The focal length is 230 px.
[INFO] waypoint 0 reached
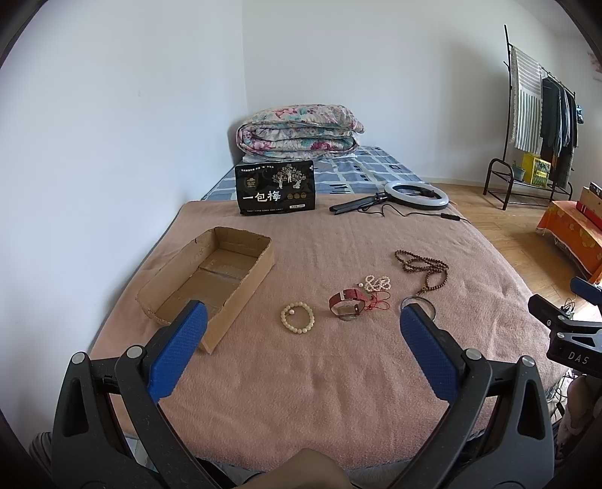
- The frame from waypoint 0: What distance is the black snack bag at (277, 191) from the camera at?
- 0.674 m
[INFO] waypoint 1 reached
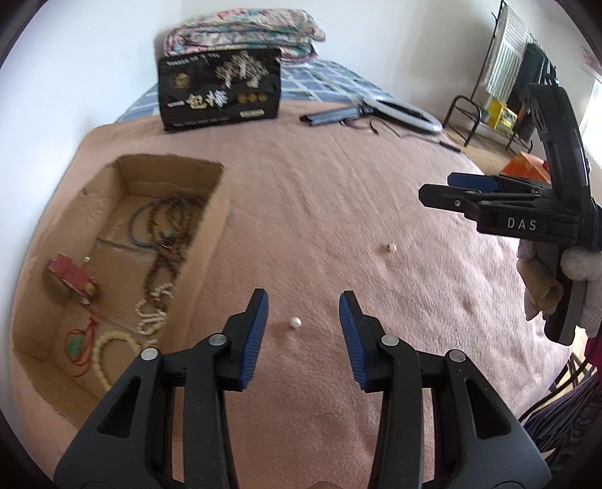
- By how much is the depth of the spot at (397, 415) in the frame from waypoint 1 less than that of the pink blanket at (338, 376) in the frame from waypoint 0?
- 0.237 m
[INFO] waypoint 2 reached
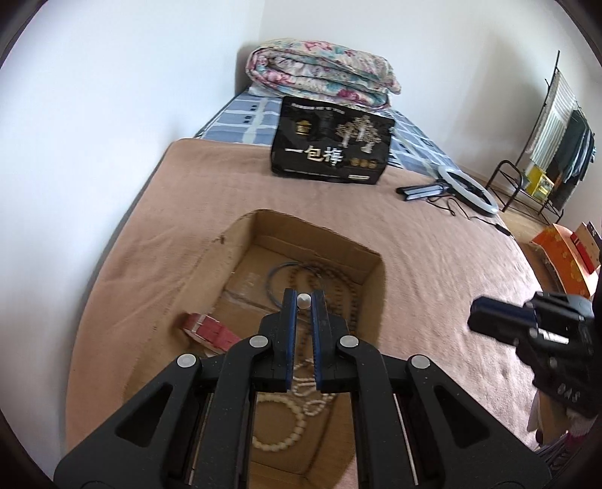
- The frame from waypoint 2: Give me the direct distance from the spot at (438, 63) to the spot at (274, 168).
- 1.622 m
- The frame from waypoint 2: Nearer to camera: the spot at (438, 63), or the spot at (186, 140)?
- The spot at (186, 140)
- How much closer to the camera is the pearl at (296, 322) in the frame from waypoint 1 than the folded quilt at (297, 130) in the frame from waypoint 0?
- 1.037 m
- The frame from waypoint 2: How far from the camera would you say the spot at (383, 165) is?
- 0.446 m
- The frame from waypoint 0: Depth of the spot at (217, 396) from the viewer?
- 0.253 m
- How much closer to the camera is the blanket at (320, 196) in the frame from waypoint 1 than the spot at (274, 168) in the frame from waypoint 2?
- 0.134 m
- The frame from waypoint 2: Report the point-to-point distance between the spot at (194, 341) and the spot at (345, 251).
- 0.193 m
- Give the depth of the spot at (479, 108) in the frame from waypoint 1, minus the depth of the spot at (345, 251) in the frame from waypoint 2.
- 1.038 m
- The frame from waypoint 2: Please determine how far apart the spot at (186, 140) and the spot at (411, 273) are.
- 0.514 m
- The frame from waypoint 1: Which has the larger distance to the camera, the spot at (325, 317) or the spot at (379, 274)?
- The spot at (379, 274)
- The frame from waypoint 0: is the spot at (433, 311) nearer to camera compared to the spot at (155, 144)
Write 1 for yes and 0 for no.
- 1
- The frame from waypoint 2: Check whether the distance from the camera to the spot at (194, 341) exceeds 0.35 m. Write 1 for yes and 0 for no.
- 0
